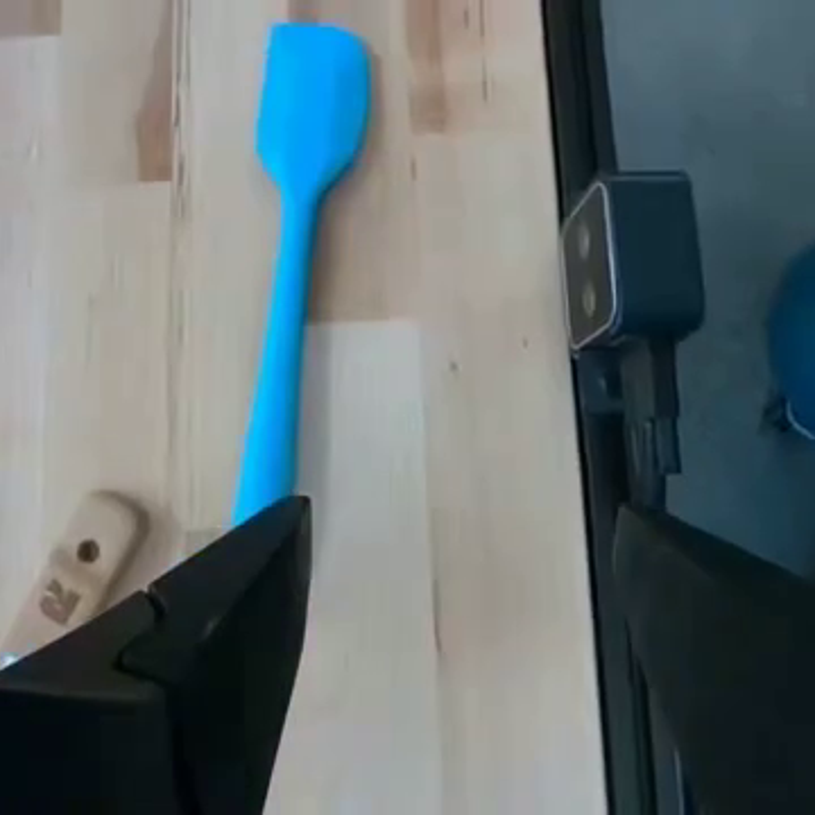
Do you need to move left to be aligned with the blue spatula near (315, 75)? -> yes
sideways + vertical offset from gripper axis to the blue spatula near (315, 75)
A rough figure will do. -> The gripper should go 4cm left and 8cm up.
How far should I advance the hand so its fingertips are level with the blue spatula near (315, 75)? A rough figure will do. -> Roughly 20cm ahead of the tips.
